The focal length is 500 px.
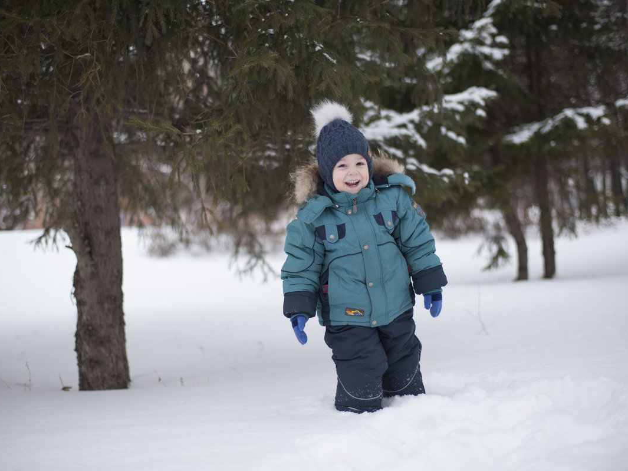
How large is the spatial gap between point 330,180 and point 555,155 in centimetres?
725

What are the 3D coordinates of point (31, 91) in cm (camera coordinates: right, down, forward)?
(-214, -110, 375)

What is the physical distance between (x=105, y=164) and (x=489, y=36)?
626cm

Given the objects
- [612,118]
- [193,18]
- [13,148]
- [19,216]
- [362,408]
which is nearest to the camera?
[362,408]

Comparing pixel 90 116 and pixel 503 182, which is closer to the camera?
pixel 90 116

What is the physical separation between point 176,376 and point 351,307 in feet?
11.7

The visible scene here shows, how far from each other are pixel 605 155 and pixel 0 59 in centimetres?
950

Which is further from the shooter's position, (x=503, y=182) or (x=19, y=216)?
(x=503, y=182)

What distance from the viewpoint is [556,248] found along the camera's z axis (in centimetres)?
1785

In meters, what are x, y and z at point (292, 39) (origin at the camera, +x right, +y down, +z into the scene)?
(-0.15, -1.33, 3.36)

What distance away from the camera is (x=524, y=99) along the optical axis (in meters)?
9.14

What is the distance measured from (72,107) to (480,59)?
257 inches

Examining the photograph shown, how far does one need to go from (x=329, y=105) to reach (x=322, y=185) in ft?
1.70

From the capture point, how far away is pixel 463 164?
866cm

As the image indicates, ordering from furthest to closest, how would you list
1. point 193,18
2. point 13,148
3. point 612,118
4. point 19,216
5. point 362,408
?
point 612,118 > point 19,216 > point 13,148 > point 193,18 > point 362,408

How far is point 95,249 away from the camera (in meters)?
4.41

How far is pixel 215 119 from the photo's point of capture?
11.3 ft

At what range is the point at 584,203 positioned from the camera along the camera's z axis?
9624mm

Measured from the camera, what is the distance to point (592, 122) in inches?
314

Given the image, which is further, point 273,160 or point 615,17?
point 615,17

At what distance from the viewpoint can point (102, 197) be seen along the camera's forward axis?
4458mm

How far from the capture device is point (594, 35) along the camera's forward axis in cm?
885

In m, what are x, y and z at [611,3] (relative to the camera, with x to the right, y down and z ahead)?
(5.40, -4.21, 9.06)
